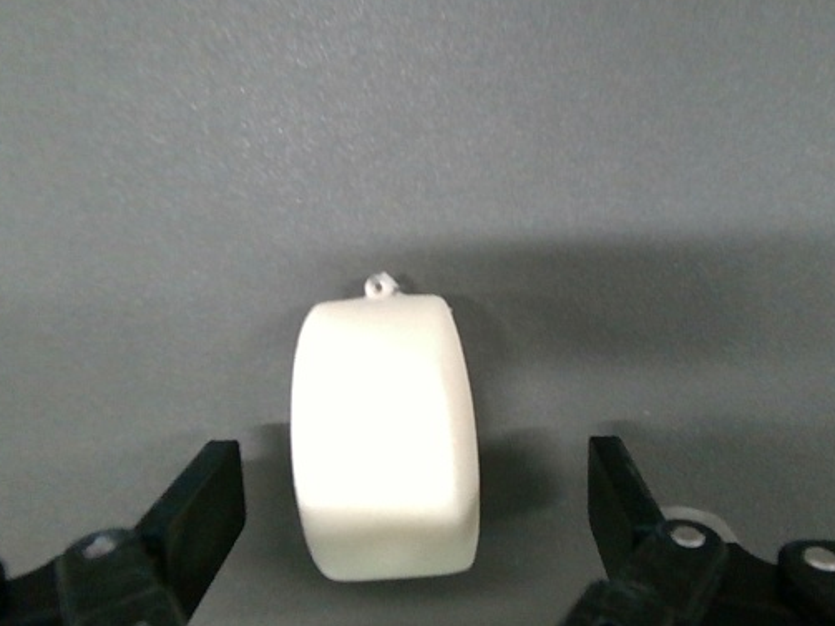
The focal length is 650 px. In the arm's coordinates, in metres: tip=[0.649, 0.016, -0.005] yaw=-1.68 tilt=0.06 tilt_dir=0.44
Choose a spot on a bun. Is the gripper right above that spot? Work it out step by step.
Bun: at (384, 432)
Going straight down, the gripper lands at: (418, 484)
Error right in the image ≈ -0.003 m
Error up in the image ≈ 0.027 m
Image right, in the arm's axes = (cos(yaw), sin(yaw)) = (cos(-1.68), sin(-1.68)) = (-0.109, -0.994)
Image up, in the arm's axes = (-sin(yaw), cos(yaw)) = (0.994, -0.109)
Move = error right * image right + error up * image up = -0.003 * (-0.109, -0.994) + 0.027 * (0.994, -0.109) = (0.027, 0.000) m
Target = tip + move = (0.649, 0.016) + (0.027, 0.000) = (0.676, 0.016) m
Length of the move = sqrt(0.027^2 + 0.000^2) = 0.027 m
Lined up (within 0.02 m)? 0.027 >= 0.02, so no
